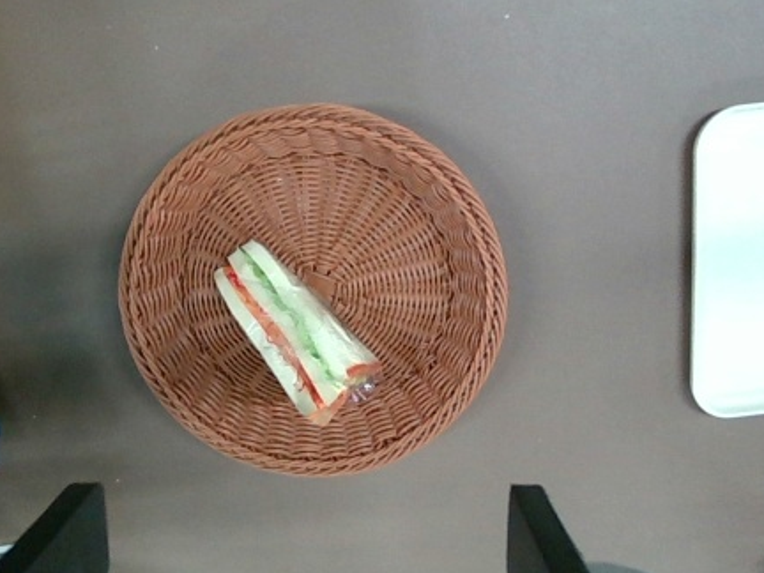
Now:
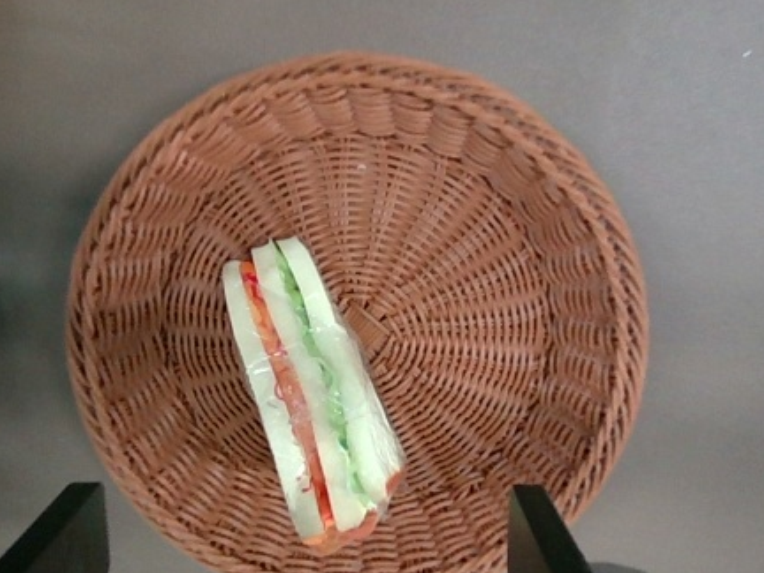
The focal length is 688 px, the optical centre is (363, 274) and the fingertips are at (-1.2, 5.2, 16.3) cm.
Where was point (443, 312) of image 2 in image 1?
[365, 256]
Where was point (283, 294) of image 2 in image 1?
[255, 279]
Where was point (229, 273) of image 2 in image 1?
[218, 277]
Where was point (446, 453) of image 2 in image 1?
[405, 348]
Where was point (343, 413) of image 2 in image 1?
[309, 338]
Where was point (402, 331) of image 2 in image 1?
[344, 277]
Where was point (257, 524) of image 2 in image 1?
[296, 435]
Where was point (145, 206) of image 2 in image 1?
[151, 252]
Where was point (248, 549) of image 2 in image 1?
[294, 451]
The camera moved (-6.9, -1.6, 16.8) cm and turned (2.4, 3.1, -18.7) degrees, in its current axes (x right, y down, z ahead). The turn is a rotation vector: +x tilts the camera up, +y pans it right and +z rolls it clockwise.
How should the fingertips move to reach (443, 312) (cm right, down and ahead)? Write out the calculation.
Same point in image 1: (365, 256)
Lens distortion: small
Without the rotation = (365, 256) rotated by (-2.4, -3.1, 18.7) degrees = (329, 280)
Parallax in x = 329 - 443 = -114 px
Pixels from centre = 329 - 363 = -34 px
Depth = (focal length · move right - pixels from centre · move ahead) / parallax = (688 · (-6.9) - (-34) · 16.8) / (-114) = (-4747.2 - (-571.2)) / (-114) = -4176 / (-114) = 36.6 cm
Right of the camera = (x - centre x) · depth / focal length = (443 - 363) · 36.6 / 688 = 4.3 cm
Down from the camera = (y - centre y) · depth / focal length = (312 - 274) · 36.6 / 688 = 2.0 cm
From the fingertips = (right, down, depth) - fingertips = (4.3, 2.0, 36.6) - (-1.2, 5.2, 16.3) = (5.5, -3.2, 20.3) cm
Between the fingers? no
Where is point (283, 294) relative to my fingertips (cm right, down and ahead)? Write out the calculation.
Same point in image 1: (255, 279)
Lens distortion: small
Without the rotation = (255, 279) rotated by (-2.4, -3.1, 18.7) degrees = (217, 266)
Parallax in x = 217 - 283 = -66 px
Pixels from centre = 217 - 363 = -146 px
Depth = (focal length · move right - pixels from centre · move ahead) / parallax = (688 · (-6.9) - (-146) · 16.8) / (-66) = (-4747.2 - (-2452.8)) / (-66) = -2294.4 / (-66) = 34.8 cm
Right of the camera = (x - centre x) · depth / focal length = (283 - 363) · 34.8 / 688 = -4.0 cm
Down from the camera = (y - centre y) · depth / focal length = (294 - 274) · 34.8 / 688 = 1.0 cm
From the fingertips = (right, down, depth) - fingertips = (-4.0, 1.0, 34.8) - (-1.2, 5.2, 16.3) = (-2.8, -4.2, 18.5) cm
Between the fingers? no
